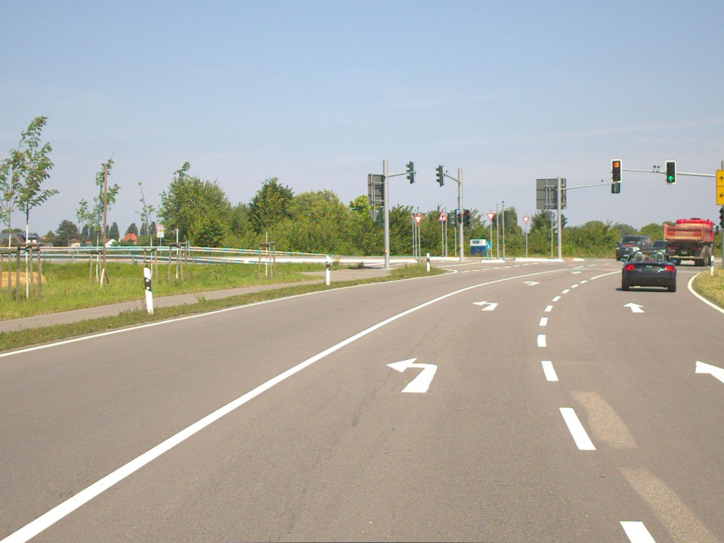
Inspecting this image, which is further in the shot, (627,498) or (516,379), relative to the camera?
(516,379)

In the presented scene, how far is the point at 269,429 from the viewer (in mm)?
12747

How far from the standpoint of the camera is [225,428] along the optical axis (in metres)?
12.6

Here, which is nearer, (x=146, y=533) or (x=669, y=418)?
(x=146, y=533)

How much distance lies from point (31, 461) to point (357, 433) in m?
2.90

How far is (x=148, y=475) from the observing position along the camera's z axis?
33.1ft

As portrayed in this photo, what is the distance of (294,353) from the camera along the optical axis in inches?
831

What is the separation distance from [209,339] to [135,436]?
472 inches

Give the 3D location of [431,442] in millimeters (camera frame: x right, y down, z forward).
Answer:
(540, 1321, 12052)

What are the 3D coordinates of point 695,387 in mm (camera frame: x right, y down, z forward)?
(3639, 1260, 16936)

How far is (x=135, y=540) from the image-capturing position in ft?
25.8

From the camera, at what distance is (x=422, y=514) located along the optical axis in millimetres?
8733

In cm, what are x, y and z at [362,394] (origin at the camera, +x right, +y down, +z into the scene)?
(1, 123, 1561)

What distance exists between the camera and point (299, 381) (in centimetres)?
1712

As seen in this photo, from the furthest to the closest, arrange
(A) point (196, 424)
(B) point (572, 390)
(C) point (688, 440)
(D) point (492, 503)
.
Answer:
(B) point (572, 390), (A) point (196, 424), (C) point (688, 440), (D) point (492, 503)

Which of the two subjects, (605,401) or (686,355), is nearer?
(605,401)

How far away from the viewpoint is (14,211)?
184ft

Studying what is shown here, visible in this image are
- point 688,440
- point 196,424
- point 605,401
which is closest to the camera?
point 688,440

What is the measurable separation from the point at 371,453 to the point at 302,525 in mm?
2853

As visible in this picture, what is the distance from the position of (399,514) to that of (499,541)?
84cm

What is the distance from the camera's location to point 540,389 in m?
16.6

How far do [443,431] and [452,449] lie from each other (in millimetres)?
1091

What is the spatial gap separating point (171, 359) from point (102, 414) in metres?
6.44
